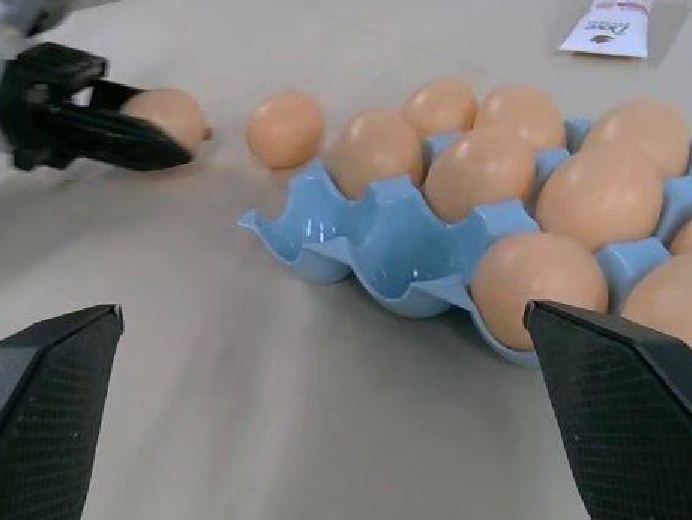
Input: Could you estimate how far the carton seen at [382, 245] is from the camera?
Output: Roughly 24.5 centimetres
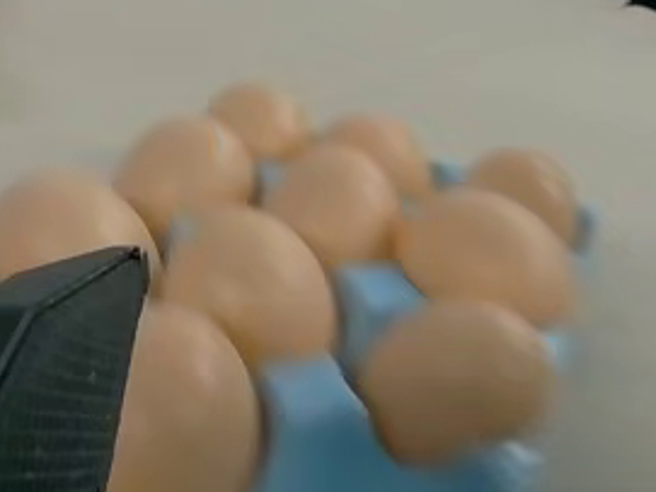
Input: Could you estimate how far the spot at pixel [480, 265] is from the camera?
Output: Roughly 25.3 centimetres
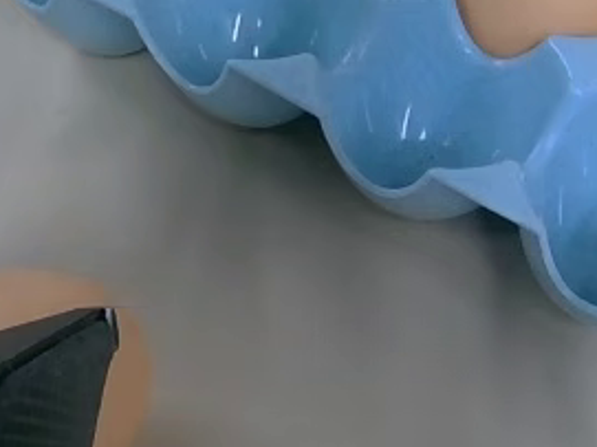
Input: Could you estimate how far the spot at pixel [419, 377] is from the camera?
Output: Roughly 16.4 centimetres
